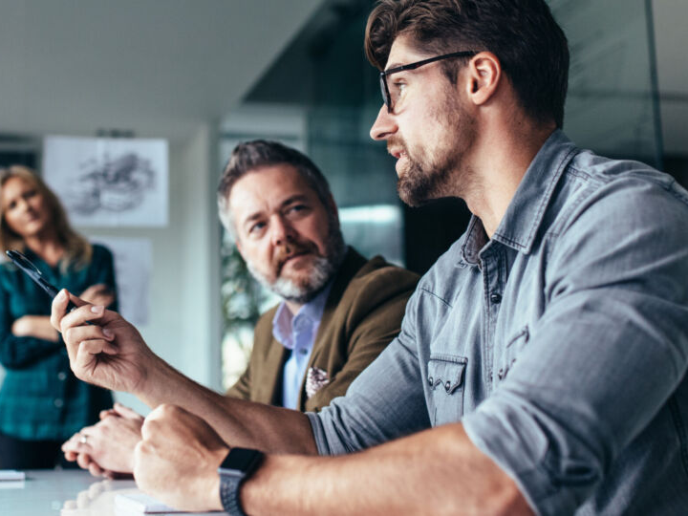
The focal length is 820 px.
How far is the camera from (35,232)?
10.6 feet

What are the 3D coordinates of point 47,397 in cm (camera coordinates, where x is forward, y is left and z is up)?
(295, 110, -52)

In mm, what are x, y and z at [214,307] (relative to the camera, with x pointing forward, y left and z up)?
(4168, 666, -253)

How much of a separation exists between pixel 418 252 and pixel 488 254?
1889 mm

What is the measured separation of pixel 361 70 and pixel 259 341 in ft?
6.56

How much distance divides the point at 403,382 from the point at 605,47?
127cm

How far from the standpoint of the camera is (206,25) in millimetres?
3602

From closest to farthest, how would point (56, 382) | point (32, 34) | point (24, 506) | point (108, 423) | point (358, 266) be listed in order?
point (24, 506) → point (108, 423) → point (358, 266) → point (56, 382) → point (32, 34)

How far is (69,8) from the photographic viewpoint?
341 cm

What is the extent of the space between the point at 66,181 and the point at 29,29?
2.23 ft

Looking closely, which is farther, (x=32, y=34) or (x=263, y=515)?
(x=32, y=34)

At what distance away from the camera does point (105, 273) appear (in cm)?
326

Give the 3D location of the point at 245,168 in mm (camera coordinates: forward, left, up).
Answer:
(2052, 250, 226)

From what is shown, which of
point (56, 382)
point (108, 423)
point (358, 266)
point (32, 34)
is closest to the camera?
point (108, 423)

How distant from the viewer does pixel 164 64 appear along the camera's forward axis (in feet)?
12.5

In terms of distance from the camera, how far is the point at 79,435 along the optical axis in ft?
5.26

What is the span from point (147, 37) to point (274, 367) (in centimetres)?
224

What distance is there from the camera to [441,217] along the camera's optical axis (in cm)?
272

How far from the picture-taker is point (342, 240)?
6.74 feet

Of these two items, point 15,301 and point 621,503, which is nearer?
point 621,503

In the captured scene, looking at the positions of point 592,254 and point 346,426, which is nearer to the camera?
point 592,254

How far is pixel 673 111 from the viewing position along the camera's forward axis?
246 inches

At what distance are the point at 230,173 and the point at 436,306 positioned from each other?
93 cm
